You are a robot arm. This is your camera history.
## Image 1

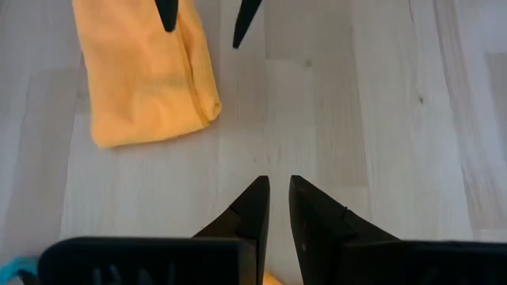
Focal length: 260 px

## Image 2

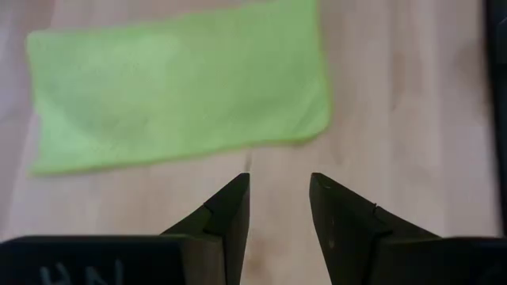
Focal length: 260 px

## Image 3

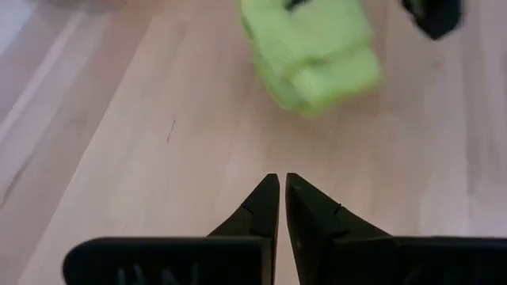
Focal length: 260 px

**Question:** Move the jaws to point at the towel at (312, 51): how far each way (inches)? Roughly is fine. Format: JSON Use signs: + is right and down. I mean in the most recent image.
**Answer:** {"right_in": 1, "down_in": -2}

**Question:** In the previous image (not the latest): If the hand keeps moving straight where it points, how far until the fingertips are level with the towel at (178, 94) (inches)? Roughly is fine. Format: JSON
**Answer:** {"answer_in": 7}

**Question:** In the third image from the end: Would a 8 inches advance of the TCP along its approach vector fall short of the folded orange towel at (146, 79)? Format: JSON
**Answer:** {"answer": false}

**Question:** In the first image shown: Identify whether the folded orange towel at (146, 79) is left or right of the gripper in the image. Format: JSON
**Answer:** {"answer": "left"}

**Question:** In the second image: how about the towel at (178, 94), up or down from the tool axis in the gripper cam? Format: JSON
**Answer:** {"answer": "up"}

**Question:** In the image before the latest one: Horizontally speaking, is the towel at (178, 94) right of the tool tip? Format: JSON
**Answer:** {"answer": false}

